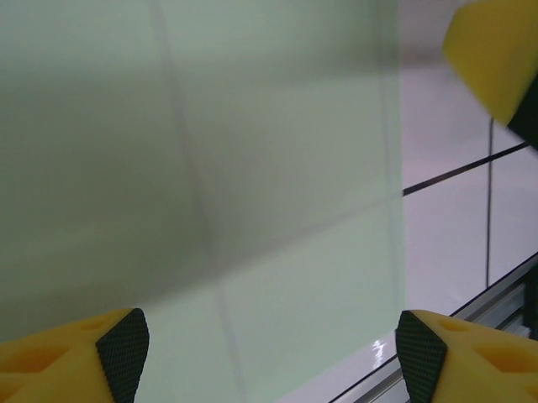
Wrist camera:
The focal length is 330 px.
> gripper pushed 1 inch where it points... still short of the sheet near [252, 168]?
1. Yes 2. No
1.
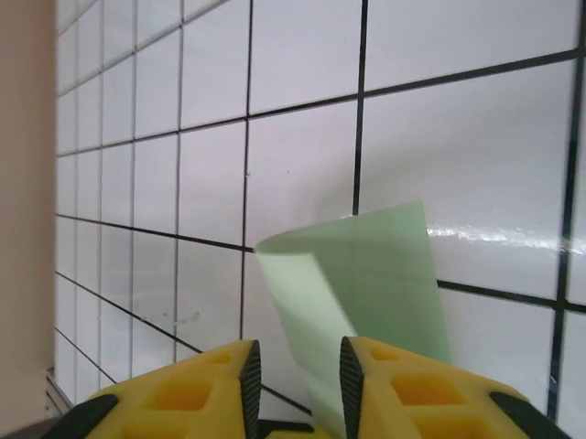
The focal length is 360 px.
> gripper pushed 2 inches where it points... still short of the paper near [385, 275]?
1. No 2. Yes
2.
